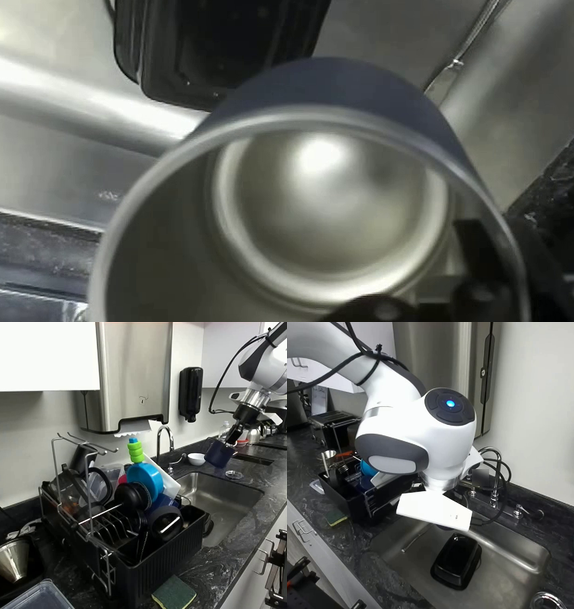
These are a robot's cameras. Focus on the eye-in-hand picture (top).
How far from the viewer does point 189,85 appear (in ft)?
1.72

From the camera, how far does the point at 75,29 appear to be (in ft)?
1.76

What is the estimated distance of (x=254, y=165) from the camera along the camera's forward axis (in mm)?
219

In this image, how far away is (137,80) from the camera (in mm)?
539

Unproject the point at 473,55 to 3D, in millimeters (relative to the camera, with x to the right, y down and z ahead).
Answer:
(157, -90, 561)

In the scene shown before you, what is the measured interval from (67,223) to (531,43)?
0.39 meters

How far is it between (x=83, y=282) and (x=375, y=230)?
0.36 meters

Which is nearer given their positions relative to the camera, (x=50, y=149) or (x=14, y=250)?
(x=14, y=250)

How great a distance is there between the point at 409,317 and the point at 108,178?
488 mm

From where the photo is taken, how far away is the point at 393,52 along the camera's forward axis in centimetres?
56.3

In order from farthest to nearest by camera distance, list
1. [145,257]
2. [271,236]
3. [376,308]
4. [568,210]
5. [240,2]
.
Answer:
[568,210] > [240,2] > [271,236] > [145,257] > [376,308]

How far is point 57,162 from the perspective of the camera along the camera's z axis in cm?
56.0

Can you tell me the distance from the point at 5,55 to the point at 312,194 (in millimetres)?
398

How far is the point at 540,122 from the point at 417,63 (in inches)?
4.48

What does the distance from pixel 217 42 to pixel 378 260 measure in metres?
0.30

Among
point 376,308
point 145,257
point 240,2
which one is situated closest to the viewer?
point 376,308

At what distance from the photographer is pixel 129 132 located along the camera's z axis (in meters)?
0.61

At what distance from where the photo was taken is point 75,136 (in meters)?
0.59

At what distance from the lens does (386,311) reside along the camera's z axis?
0.12 meters

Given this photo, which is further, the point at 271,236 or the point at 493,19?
the point at 493,19

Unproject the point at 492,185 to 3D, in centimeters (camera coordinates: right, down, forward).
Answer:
(17.6, 2.1, 56.7)

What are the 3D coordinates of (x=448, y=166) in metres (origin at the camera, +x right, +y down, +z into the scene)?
(0.033, 0.001, 0.135)

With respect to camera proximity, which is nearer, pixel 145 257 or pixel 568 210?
pixel 145 257
